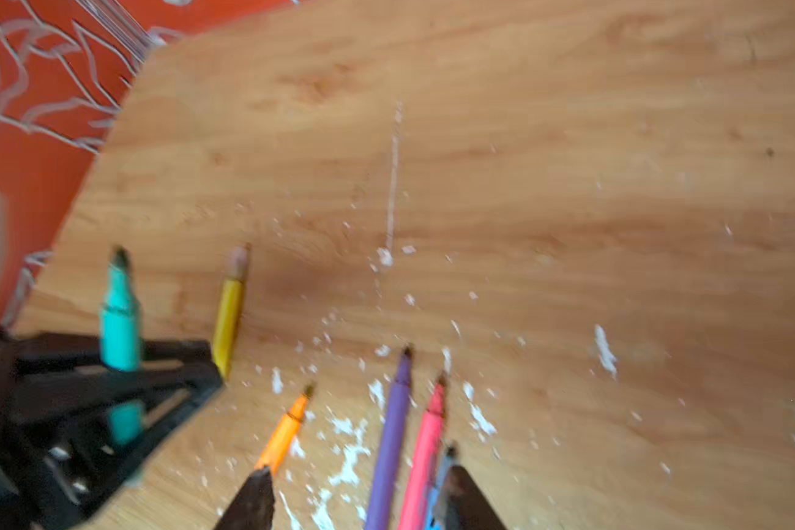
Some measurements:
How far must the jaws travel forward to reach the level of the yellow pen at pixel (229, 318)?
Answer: Around 0.274 m
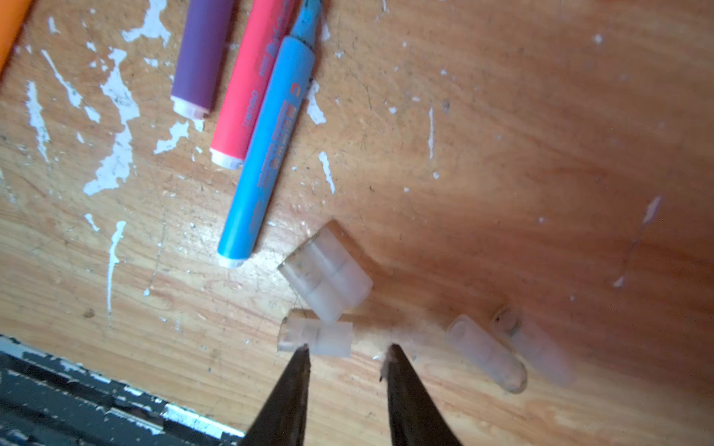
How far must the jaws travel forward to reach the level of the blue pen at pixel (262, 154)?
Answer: Around 0.046 m
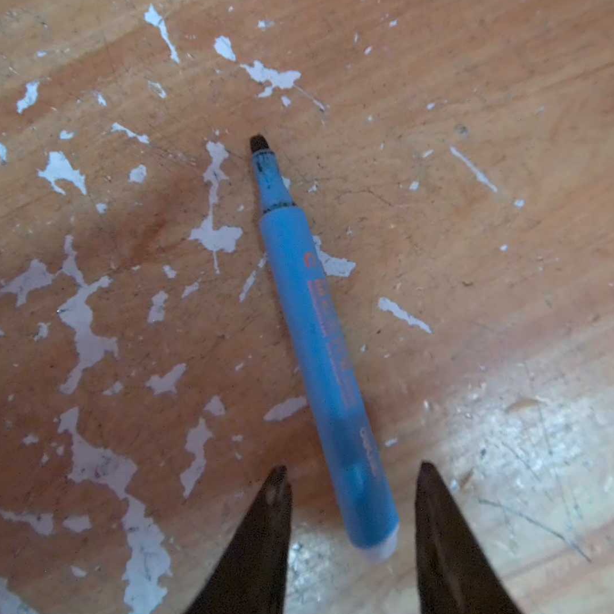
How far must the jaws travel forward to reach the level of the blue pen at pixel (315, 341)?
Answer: Around 0.030 m
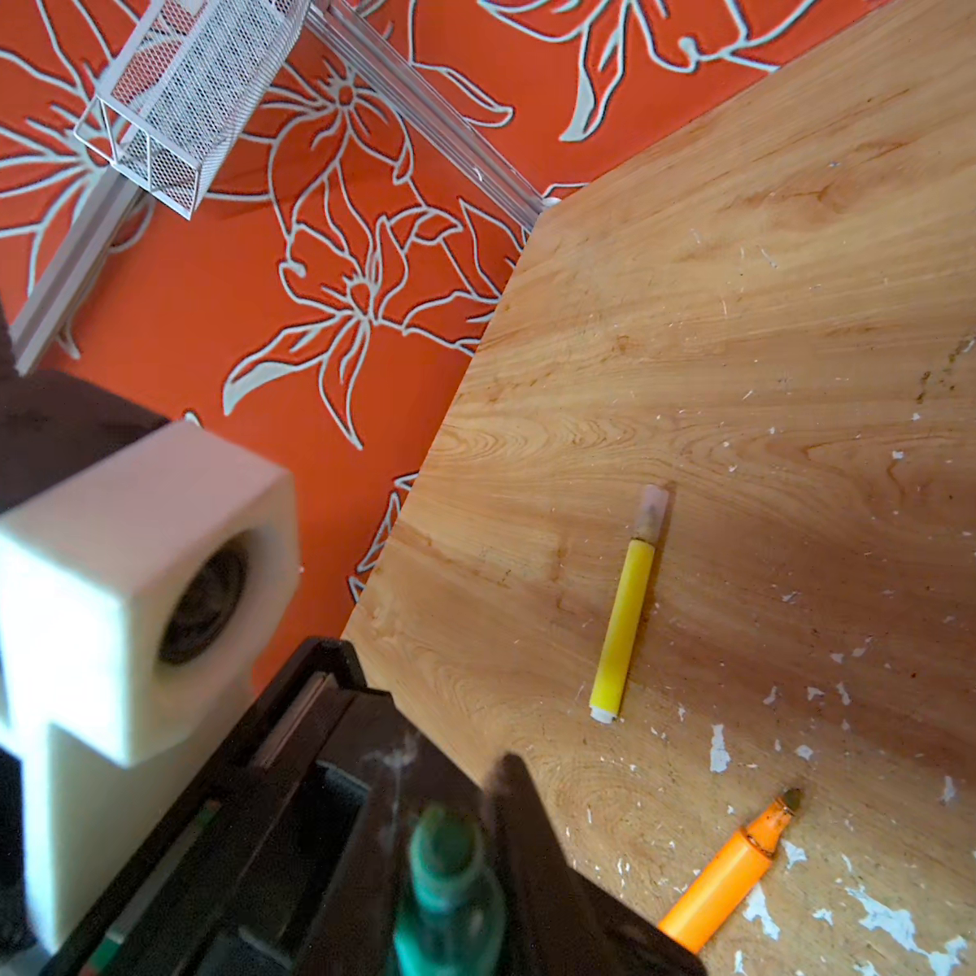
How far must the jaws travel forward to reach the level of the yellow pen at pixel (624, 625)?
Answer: Around 0.181 m
